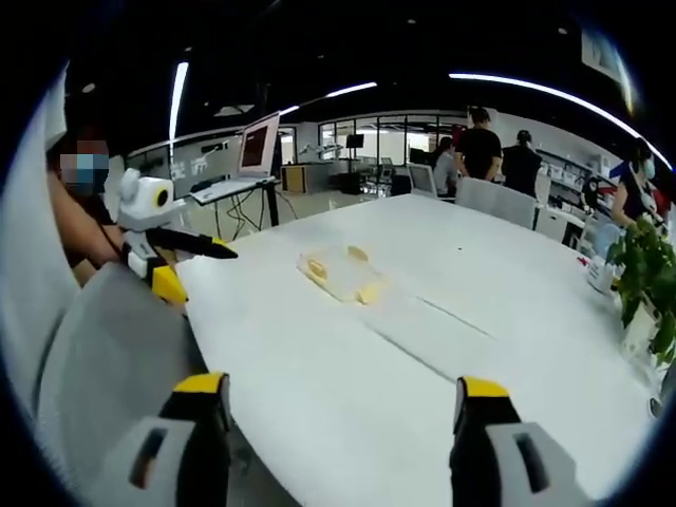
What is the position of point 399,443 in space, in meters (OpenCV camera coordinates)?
(0.057, 0.164, 0.157)

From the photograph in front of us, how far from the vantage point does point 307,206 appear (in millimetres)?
3641

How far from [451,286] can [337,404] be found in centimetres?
29.8

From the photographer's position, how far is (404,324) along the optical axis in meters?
0.301

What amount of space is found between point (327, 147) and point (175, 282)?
5307mm

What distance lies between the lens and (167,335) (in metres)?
0.250

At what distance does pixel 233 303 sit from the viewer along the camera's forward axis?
346 millimetres

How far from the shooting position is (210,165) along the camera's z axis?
14.284 ft

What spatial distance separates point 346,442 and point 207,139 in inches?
240.67

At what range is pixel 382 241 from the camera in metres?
0.561

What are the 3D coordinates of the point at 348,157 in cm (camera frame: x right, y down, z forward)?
(19.5, -254.7, 458.8)

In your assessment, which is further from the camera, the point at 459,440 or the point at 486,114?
the point at 486,114

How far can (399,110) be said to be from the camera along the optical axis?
3.893 m

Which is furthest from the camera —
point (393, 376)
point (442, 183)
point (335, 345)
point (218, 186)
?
point (442, 183)

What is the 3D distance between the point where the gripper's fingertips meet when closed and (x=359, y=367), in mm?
130

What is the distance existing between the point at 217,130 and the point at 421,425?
20.262ft

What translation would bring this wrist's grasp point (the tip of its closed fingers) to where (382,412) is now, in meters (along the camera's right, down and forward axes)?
(0.033, 0.090, 0.062)

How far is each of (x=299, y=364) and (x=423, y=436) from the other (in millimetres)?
163

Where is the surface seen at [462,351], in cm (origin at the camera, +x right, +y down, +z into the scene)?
(16.3, 10.8, 24.9)

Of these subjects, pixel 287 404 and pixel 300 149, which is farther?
pixel 300 149

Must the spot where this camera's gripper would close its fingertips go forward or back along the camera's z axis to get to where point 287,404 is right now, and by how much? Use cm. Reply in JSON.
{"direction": "forward", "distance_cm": 7.2}

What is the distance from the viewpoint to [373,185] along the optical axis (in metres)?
4.526

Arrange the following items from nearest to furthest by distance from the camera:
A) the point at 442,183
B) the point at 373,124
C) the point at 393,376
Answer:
the point at 393,376
the point at 442,183
the point at 373,124

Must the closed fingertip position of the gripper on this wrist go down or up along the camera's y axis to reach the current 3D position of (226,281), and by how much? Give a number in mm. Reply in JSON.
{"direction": "up", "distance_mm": 32}

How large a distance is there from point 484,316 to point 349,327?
0.734 feet

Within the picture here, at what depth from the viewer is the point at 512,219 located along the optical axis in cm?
84.5

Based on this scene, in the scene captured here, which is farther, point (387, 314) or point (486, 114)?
point (486, 114)
